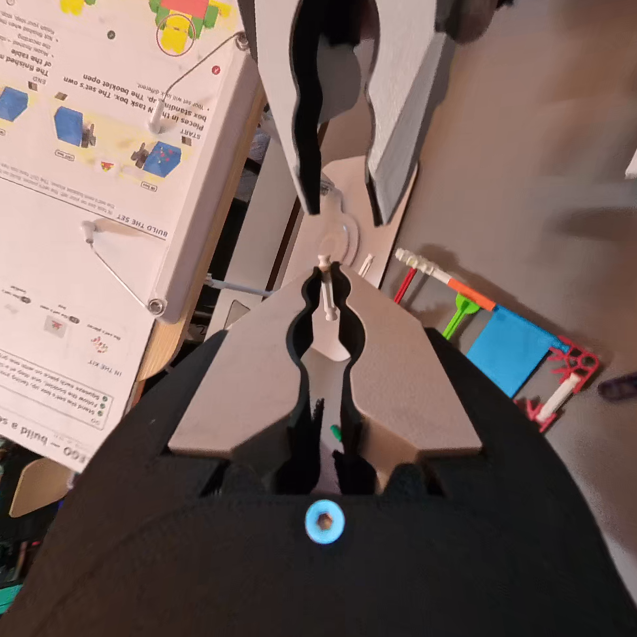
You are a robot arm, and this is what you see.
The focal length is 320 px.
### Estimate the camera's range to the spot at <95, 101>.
Approx. 9.4 in.

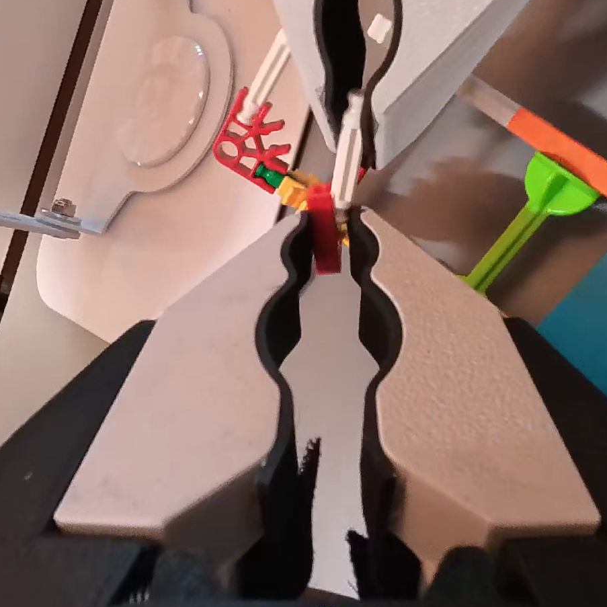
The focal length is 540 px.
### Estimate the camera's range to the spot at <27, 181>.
Approx. 13.5 in.

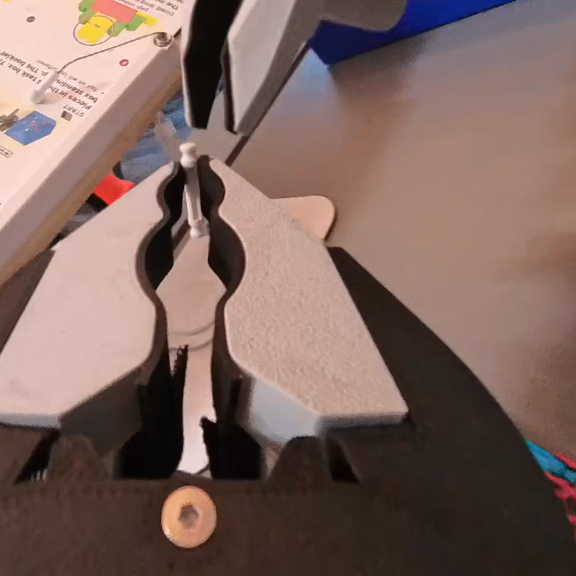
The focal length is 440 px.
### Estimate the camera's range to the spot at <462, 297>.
Approx. 10.1 in.

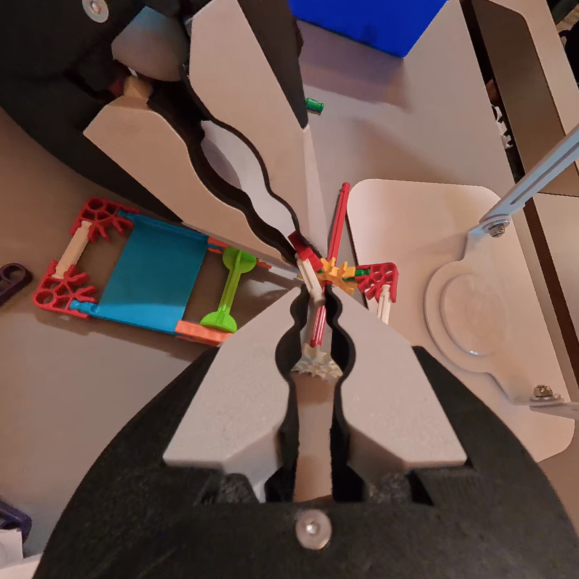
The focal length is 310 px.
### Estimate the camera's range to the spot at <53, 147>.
Approx. 4.6 in.

